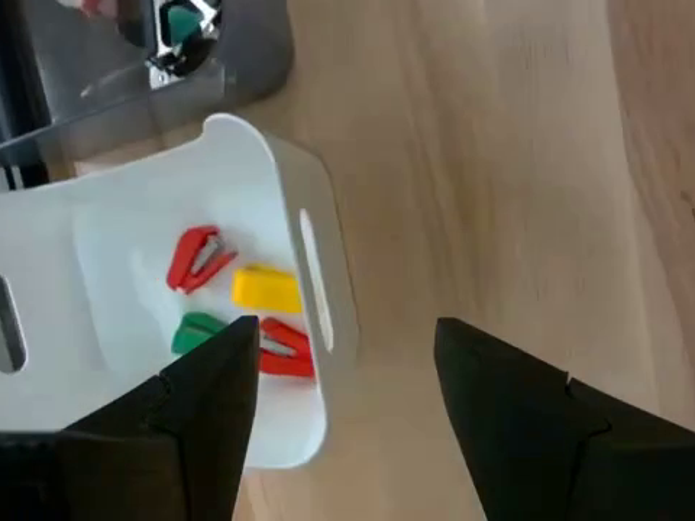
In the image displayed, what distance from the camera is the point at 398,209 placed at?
0.756 ft

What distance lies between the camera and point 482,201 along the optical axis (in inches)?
8.64

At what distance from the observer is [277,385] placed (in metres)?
0.253

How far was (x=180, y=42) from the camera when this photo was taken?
0.212m

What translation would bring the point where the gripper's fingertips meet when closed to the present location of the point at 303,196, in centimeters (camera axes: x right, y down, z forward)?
(-2.0, -4.6, 7.7)

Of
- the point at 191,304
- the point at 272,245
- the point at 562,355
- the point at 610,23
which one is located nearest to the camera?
the point at 610,23

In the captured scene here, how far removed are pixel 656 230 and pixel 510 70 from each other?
3.57 inches

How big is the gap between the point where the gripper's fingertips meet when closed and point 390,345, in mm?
137

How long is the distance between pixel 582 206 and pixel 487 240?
0.041 meters

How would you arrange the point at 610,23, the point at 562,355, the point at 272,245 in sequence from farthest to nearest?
the point at 272,245, the point at 562,355, the point at 610,23

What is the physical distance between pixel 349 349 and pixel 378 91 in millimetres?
125

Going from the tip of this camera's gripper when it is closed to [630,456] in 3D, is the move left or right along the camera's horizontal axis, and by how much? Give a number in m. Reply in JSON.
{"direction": "right", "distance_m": 0.028}

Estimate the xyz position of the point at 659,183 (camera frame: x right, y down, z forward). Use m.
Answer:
(0.127, -0.032, 0.199)

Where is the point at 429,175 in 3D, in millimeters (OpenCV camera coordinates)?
(38, -40, 224)

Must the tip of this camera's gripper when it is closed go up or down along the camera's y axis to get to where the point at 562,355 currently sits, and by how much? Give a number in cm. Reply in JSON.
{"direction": "down", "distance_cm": 2.3}

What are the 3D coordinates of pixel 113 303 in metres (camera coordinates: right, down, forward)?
(-0.148, 0.027, 0.285)

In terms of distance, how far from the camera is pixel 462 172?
8.66 inches

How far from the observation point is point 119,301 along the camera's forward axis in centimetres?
28.3

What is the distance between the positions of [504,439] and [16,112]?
318 mm

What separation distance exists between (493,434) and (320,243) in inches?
5.24

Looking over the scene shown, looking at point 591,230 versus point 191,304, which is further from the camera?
point 191,304

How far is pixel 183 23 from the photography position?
0.209m

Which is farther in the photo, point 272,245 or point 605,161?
point 272,245

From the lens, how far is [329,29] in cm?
22.5

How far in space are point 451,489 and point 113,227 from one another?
242mm

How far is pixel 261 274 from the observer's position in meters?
0.236
